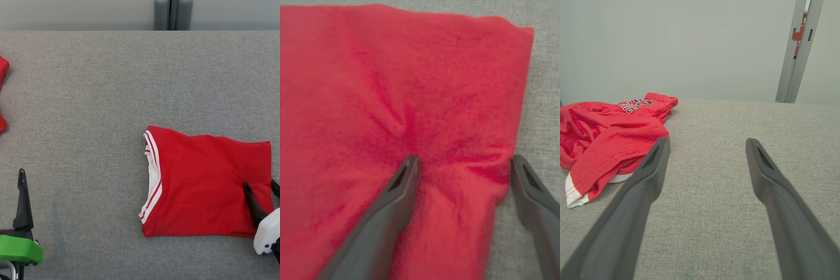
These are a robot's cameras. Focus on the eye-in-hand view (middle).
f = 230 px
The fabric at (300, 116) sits 10.6 centimetres from the camera.
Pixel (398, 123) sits 10.6 centimetres from the camera.
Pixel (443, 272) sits 7.4 centimetres from the camera.
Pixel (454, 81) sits 10.1 centimetres from the camera.
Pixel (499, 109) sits 9.5 centimetres from the camera.
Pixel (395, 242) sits 7.9 centimetres from the camera.
